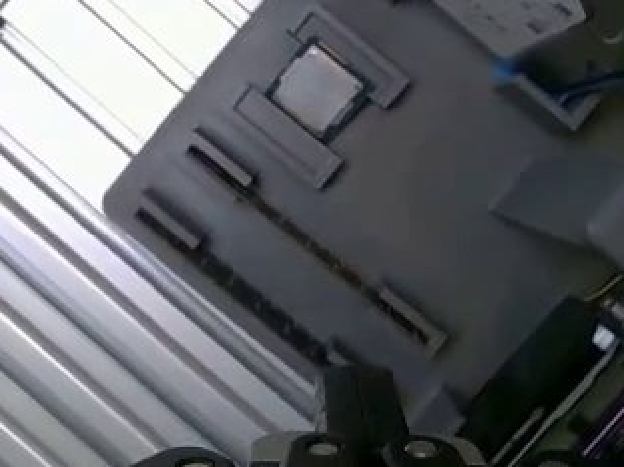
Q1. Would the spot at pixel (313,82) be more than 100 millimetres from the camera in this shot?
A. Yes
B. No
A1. A. Yes

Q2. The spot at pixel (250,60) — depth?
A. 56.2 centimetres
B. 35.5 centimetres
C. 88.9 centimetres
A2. B. 35.5 centimetres

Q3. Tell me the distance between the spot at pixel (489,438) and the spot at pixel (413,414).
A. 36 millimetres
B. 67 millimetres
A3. B. 67 millimetres

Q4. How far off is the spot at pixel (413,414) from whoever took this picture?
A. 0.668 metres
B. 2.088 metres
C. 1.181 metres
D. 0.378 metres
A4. D. 0.378 metres

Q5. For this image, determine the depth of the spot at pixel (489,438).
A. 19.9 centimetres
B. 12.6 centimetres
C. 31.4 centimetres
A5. C. 31.4 centimetres

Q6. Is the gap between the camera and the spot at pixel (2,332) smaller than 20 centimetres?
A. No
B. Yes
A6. A. No

